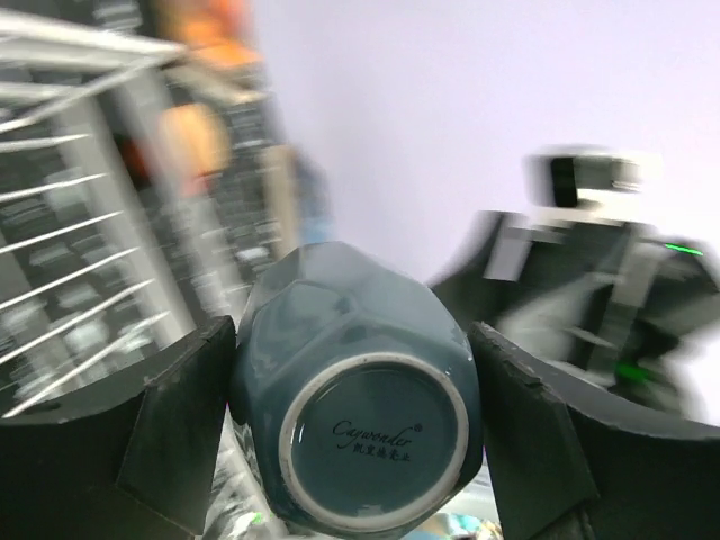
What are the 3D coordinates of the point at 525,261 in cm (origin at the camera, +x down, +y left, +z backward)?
(-0.9, -11.8, -31.3)

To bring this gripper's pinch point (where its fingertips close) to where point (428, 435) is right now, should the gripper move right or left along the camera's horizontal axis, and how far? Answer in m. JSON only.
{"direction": "right", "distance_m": 0.018}

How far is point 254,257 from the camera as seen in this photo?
1.852ft

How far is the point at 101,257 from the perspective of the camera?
350 millimetres

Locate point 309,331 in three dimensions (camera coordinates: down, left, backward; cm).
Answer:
(1.4, 1.3, -10.8)

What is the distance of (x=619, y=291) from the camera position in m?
0.273

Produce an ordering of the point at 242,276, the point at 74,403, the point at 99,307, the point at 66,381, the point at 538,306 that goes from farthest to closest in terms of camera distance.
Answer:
the point at 242,276 → the point at 99,307 → the point at 66,381 → the point at 538,306 → the point at 74,403

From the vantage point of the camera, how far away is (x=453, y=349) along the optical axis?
11.0 cm

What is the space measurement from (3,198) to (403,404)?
319 mm

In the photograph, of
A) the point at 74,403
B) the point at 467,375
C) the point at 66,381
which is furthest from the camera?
the point at 66,381

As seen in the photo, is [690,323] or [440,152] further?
[440,152]

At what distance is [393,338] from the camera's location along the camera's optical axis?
0.341 feet

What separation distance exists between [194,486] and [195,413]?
1.9cm

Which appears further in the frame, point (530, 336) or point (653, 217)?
point (653, 217)

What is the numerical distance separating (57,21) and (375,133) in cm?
44.6

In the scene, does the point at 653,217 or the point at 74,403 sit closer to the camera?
the point at 74,403

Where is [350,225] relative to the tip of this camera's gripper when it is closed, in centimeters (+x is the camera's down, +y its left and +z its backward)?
(-10.5, 1.8, -62.9)

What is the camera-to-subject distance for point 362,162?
73.2cm

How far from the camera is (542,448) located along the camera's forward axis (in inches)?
3.67

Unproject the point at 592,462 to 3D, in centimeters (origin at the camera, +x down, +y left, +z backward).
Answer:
(3.2, -3.9, -7.4)

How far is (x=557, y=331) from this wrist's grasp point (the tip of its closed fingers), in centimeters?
16.2

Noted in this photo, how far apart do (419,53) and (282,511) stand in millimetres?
678

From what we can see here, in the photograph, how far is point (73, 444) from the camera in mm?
62

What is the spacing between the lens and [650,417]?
73mm

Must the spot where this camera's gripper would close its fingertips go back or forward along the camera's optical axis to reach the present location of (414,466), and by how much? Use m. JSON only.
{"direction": "back", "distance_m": 0.040}

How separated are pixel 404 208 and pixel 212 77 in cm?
36.0

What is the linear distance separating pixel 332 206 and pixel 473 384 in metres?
0.683
